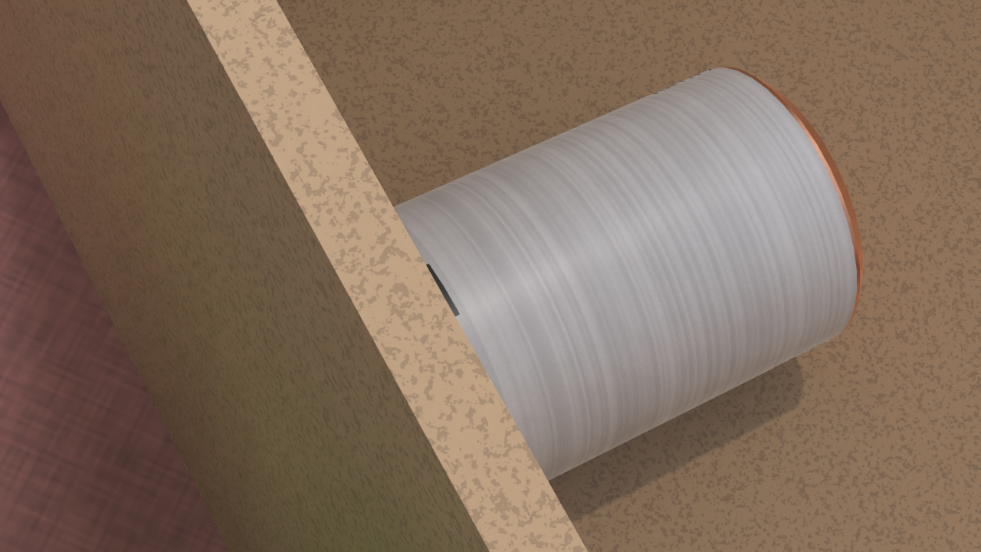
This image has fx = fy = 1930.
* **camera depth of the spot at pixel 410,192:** 51 centimeters
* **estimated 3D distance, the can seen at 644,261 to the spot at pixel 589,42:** 12 centimeters
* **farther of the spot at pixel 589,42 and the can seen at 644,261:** the spot at pixel 589,42
